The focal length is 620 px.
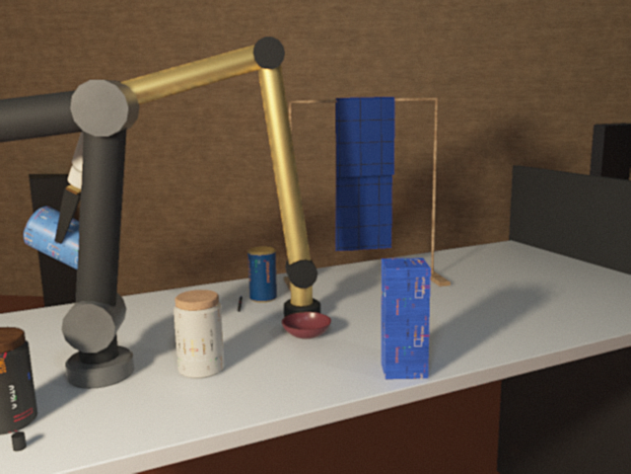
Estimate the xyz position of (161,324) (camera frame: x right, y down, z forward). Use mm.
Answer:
(-332, 188, 1339)

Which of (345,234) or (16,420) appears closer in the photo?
(16,420)

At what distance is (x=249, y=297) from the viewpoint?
1.48 meters

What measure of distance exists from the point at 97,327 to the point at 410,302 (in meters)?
0.52

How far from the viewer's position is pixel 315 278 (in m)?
1.31

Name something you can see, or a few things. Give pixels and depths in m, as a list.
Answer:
- bowl [306, 323]: 1.298 m
- jar [198, 334]: 1.054 m
- box [405, 318]: 1.037 m
- can [262, 274]: 1.446 m

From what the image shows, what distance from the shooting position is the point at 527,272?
65.83 inches

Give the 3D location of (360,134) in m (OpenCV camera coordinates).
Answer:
(0.108, -0.246, 1.504)

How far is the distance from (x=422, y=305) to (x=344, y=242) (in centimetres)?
56.2

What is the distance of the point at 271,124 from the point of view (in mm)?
1245

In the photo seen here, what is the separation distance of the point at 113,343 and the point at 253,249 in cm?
46.9

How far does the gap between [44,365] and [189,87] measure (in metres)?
0.58

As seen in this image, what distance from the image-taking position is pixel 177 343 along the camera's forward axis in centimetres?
107.6

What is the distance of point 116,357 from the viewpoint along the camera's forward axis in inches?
42.74

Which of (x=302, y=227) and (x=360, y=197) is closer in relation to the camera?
(x=302, y=227)

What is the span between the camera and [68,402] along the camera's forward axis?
1004 mm

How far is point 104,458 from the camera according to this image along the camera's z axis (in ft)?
2.77

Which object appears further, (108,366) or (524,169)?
(524,169)
